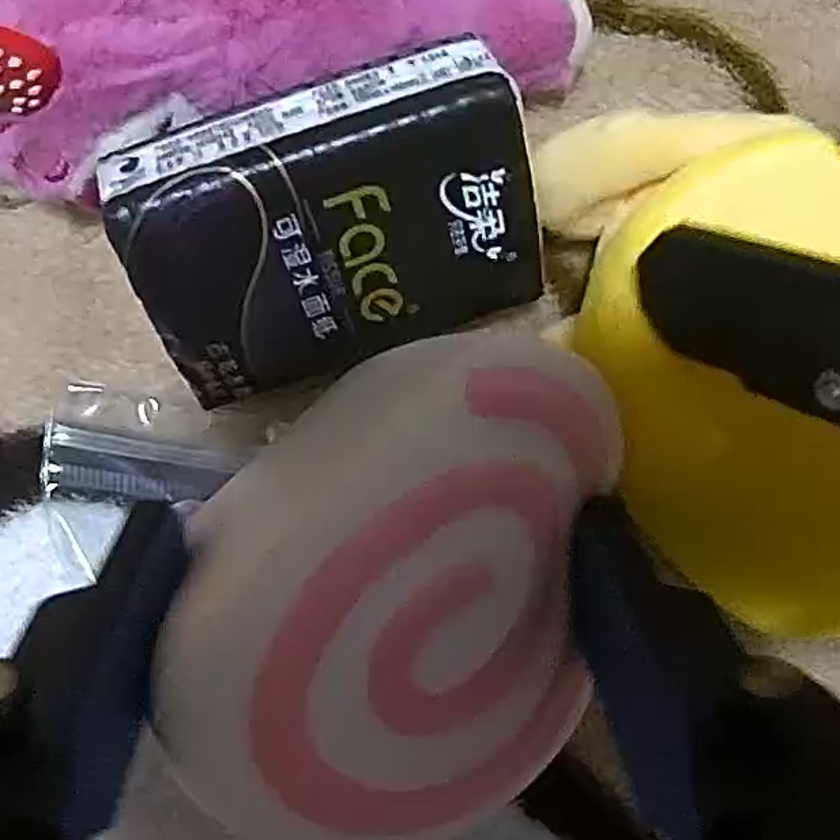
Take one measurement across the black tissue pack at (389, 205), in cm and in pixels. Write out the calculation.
Physical size ≈ 6.2 cm
Edges: (137, 292), (527, 159)
Apparent size = √((527 - 137)² + (292 - 159)²) = 412 px
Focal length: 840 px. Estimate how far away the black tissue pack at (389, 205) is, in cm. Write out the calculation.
Distance = focal length × physical size / apparent size = 840 × 6.2 / 412 = 12.6 cm
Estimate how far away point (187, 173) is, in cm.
11.9
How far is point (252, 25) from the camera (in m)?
0.13
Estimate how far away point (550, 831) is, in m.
0.14
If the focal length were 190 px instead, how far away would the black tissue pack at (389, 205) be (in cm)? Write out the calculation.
Distance = focal length × physical size / apparent size = 190 × 6.2 / 412 = 2.9 cm
